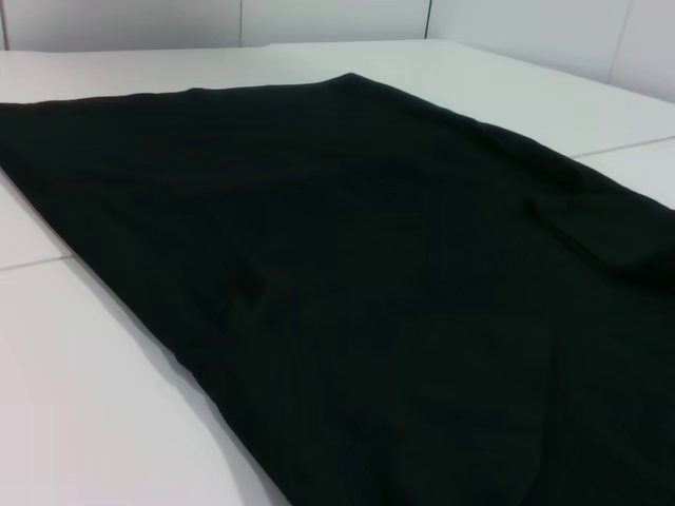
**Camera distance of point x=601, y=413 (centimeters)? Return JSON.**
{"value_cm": 30.8}

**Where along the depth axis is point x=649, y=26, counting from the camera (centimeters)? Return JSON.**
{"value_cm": 97.7}

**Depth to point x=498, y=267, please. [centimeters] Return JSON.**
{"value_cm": 43.4}

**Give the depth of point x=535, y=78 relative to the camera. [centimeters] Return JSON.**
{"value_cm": 101.1}

